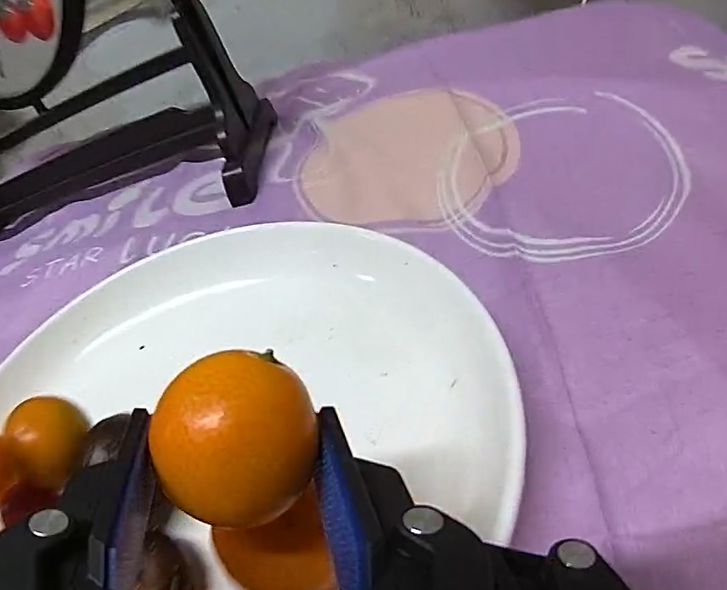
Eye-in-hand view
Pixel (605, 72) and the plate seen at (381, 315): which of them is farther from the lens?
pixel (605, 72)
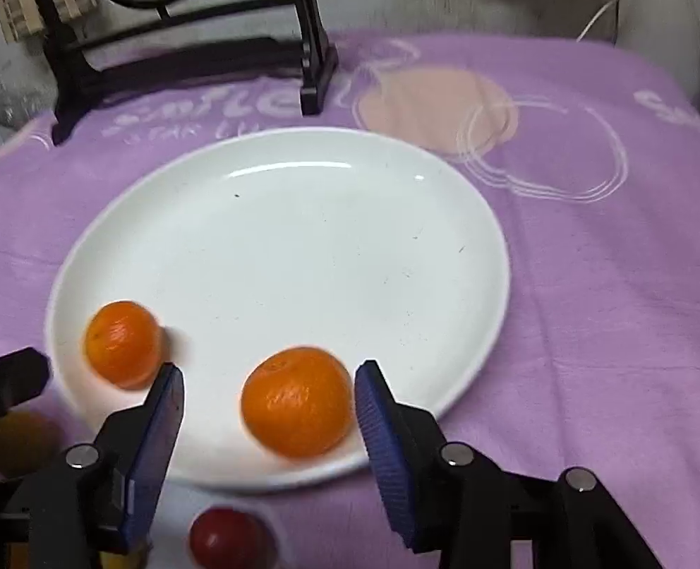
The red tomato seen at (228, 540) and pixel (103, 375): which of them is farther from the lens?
pixel (103, 375)
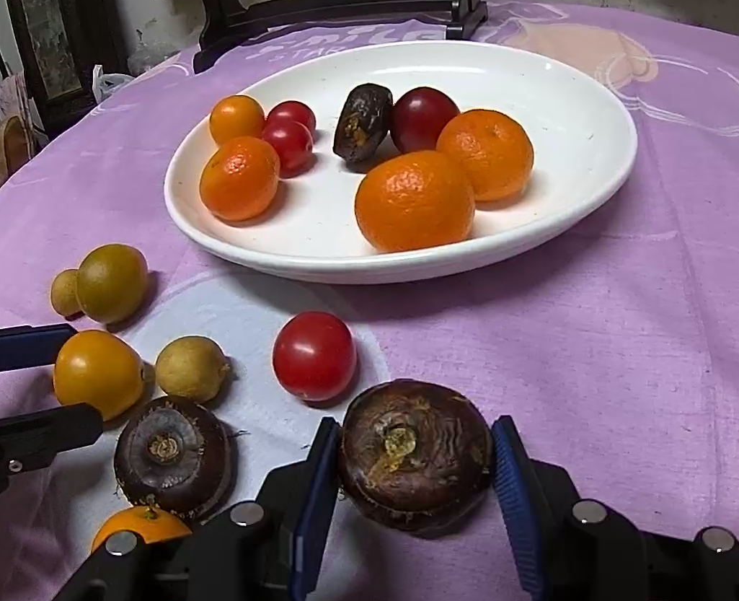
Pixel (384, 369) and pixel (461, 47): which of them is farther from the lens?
pixel (461, 47)
